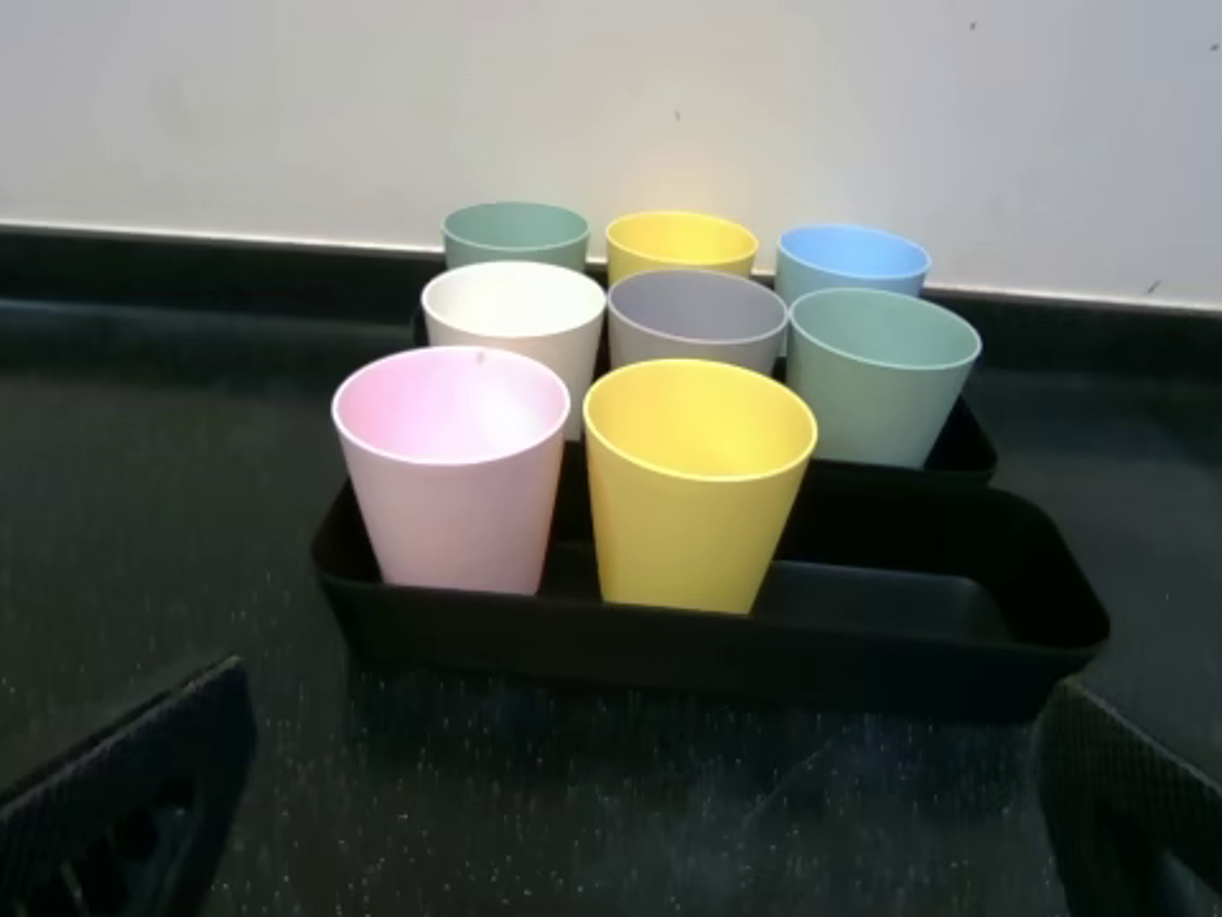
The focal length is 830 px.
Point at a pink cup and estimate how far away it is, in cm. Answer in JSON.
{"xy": [454, 472], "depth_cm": 24.1}
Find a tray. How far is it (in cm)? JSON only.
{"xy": [925, 640], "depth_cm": 25.8}
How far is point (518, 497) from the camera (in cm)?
25.8
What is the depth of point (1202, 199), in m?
0.444
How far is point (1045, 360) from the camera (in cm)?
48.4
